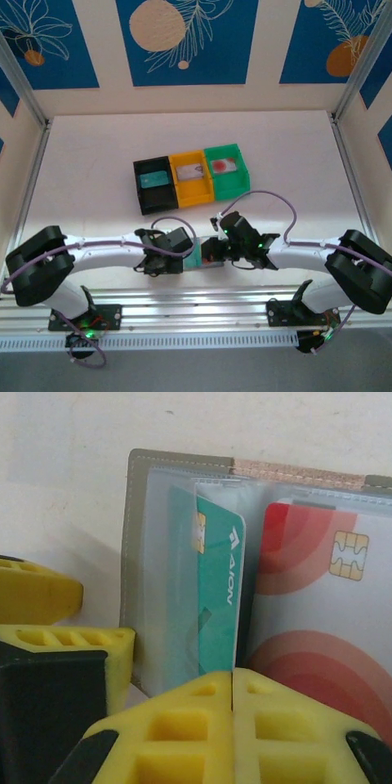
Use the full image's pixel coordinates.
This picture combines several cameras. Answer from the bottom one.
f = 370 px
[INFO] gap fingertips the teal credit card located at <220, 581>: 2.8 centimetres
